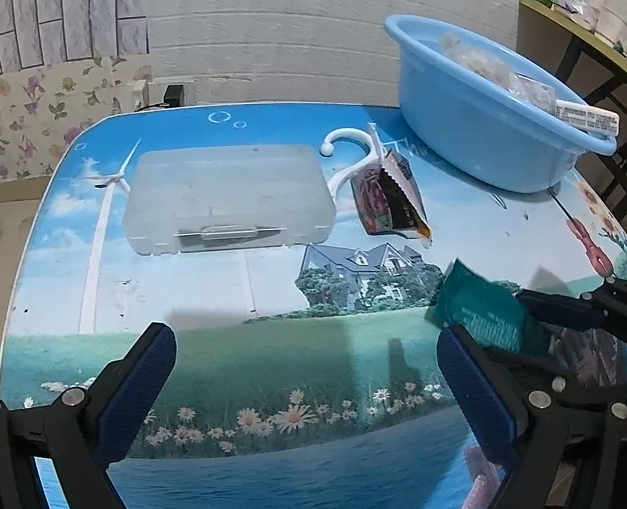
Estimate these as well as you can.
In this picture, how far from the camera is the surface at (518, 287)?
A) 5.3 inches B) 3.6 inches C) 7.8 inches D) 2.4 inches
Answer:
C
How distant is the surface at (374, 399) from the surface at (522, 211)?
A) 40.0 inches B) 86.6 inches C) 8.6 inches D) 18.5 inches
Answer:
C
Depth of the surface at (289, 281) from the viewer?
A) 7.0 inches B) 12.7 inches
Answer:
A
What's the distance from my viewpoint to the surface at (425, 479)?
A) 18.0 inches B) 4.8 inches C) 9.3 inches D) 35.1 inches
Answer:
B
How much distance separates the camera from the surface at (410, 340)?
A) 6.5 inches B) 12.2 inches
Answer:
A
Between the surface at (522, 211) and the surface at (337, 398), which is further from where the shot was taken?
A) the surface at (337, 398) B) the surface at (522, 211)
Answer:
B
